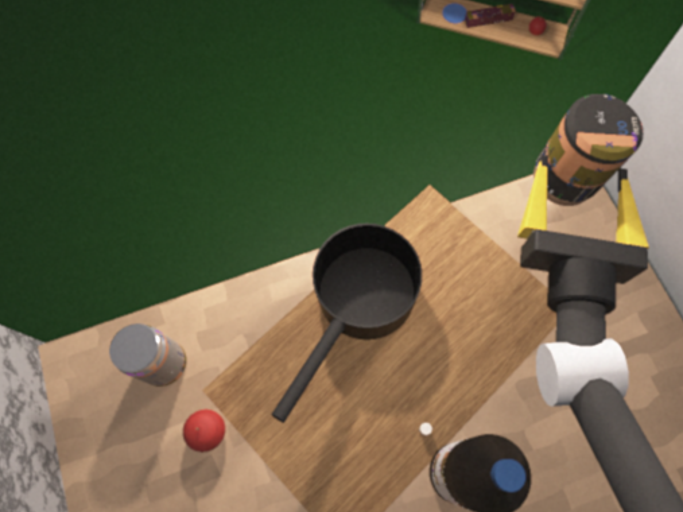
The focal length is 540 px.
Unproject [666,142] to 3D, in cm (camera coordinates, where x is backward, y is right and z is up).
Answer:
(-82.7, 50.5, 17.6)

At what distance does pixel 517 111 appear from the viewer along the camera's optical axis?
2036 millimetres

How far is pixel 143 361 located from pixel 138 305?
3.650ft

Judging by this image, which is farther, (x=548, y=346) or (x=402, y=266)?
(x=402, y=266)

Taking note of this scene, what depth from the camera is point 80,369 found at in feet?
2.920

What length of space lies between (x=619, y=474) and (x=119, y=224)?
5.889ft

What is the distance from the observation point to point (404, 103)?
6.778 feet

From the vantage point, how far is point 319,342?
788mm

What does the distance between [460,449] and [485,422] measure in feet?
0.827

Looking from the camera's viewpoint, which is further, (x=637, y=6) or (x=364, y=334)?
(x=637, y=6)

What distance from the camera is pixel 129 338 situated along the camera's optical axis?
0.778m

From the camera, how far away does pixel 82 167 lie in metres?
2.009

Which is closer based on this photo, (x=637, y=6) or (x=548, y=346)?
(x=548, y=346)

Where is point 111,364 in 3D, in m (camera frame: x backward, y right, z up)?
(-0.891, -0.372, -0.177)

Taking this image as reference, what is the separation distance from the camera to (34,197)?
1.970m

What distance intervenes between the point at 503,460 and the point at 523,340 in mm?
383

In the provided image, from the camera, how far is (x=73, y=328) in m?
1.786
